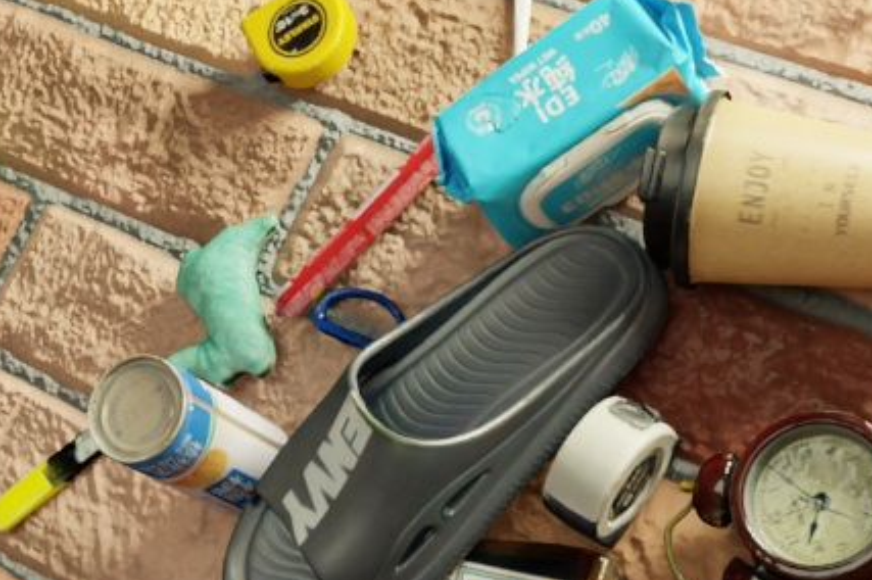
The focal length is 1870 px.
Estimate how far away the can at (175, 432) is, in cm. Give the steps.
Endpoints: (95, 385), (263, 475)
Actual span ≈ 9.4 cm
Span in the image = √((263 − 95)² + (475 − 385)²) = 191 px
Distance = focal length × actual span ÷ span in the image = 1870 × 9.4 ÷ 191 = 92.0 cm
